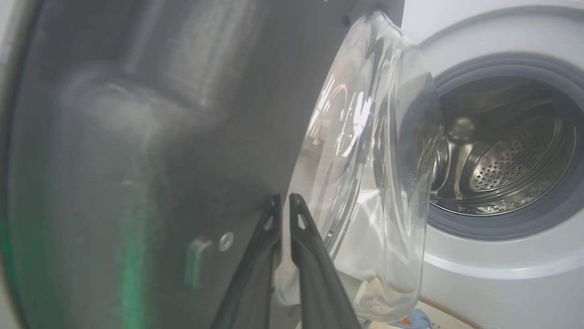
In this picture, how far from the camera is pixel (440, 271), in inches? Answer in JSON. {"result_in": 18.9}
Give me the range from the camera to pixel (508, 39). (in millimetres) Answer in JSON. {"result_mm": 325}
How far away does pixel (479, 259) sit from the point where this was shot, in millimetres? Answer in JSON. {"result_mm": 453}
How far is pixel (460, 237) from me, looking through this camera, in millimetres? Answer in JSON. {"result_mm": 461}
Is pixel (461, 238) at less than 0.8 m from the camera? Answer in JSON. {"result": true}
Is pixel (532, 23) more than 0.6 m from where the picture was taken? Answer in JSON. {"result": false}
